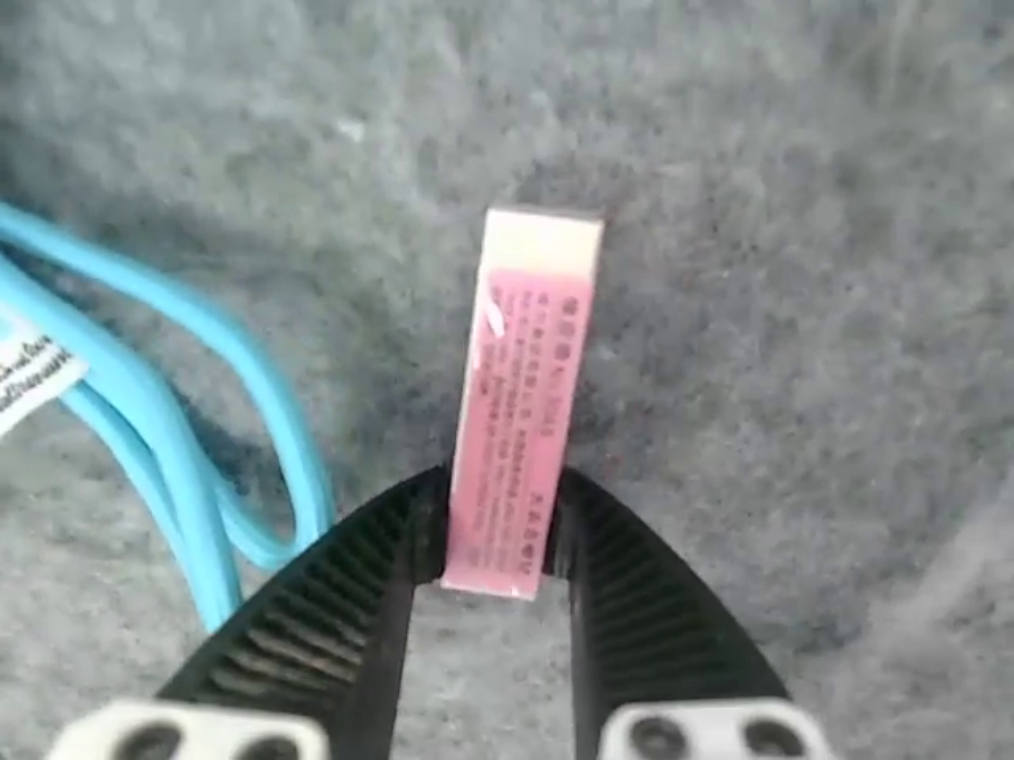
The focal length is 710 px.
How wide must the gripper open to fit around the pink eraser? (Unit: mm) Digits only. 16
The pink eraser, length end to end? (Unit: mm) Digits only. 62
